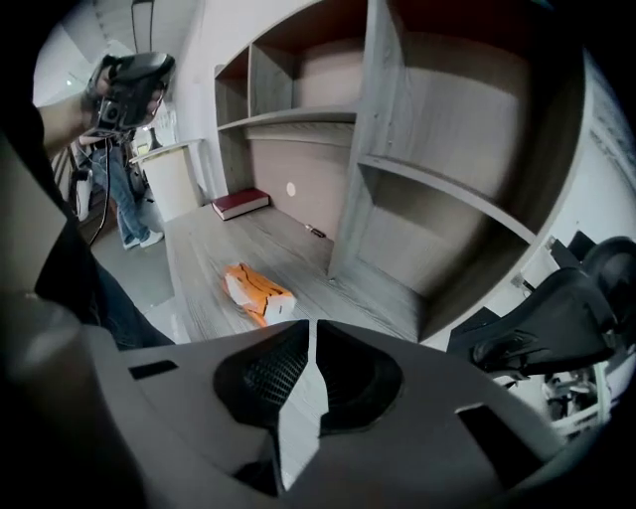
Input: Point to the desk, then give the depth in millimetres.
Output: 200,254, 393 millimetres
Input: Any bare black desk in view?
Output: no
